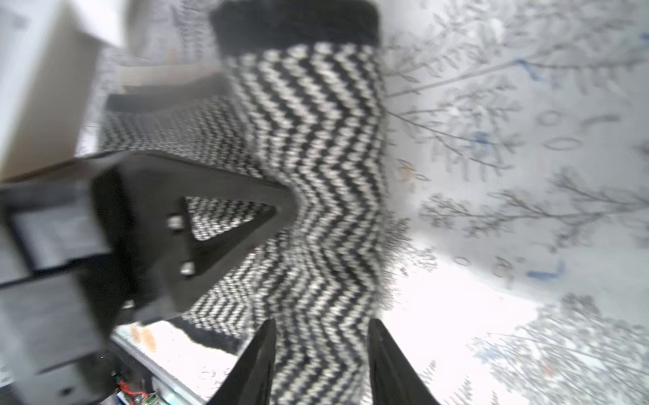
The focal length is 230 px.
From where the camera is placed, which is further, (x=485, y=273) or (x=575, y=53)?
(x=485, y=273)

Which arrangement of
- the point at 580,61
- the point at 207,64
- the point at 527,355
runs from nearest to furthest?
the point at 580,61
the point at 527,355
the point at 207,64

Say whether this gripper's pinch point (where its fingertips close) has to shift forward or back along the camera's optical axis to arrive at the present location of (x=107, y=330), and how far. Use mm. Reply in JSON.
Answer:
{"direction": "back", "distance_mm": 21}

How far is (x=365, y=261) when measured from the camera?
0.123 metres

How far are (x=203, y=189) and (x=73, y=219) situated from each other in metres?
0.046

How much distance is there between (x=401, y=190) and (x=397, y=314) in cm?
7.3

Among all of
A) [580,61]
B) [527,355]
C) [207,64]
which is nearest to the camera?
[580,61]

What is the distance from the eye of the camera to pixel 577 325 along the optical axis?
10.3 centimetres

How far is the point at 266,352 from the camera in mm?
79

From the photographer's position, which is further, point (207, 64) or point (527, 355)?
point (207, 64)

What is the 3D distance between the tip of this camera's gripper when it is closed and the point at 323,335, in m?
0.035

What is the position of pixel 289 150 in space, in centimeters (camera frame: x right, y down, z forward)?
(-1.5, -2.3, 10.7)

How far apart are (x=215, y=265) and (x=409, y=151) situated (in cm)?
11.5

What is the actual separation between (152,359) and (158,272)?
33.3 cm

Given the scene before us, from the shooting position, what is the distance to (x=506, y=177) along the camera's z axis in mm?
106

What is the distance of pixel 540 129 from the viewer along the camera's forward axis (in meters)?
0.098

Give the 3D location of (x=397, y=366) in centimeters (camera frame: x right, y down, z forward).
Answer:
(2.3, 4.6, 6.8)

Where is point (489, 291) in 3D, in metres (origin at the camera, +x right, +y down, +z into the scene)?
(0.086, 0.042, 0.117)

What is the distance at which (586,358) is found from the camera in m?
0.103

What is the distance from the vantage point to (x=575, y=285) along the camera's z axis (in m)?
0.101

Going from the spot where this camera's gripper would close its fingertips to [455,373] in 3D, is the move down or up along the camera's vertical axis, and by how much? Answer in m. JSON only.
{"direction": "down", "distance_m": 0.041}

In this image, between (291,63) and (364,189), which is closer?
(291,63)

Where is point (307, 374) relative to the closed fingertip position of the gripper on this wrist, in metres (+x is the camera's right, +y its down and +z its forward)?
(-0.008, 0.037, 0.029)

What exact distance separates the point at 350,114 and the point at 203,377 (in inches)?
12.43

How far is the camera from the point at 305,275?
0.129 m

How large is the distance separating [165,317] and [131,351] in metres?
0.371

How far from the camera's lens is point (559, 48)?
9.2cm
